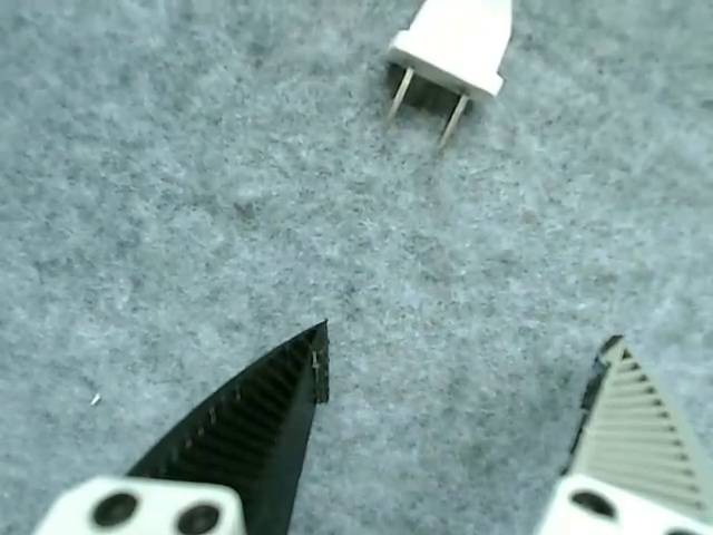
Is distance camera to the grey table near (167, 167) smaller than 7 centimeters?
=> no
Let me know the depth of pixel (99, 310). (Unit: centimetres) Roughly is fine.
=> 13 centimeters
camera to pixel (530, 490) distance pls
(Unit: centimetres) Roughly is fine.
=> 14 centimeters
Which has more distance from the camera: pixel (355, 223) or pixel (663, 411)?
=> pixel (355, 223)
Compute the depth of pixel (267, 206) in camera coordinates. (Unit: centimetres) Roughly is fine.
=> 12 centimeters
